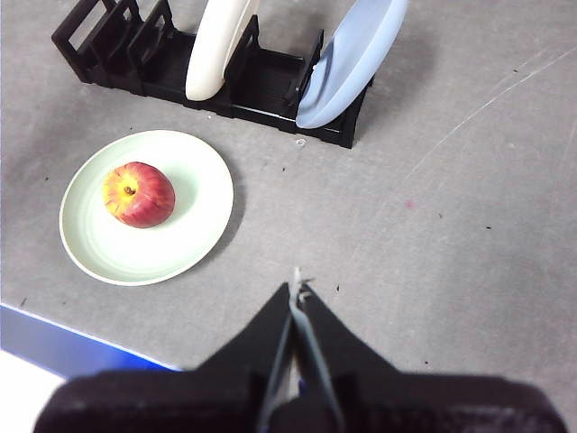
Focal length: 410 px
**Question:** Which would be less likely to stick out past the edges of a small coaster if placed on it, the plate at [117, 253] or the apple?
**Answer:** the apple

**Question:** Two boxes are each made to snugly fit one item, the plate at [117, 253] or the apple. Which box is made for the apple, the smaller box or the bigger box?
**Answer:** the smaller box

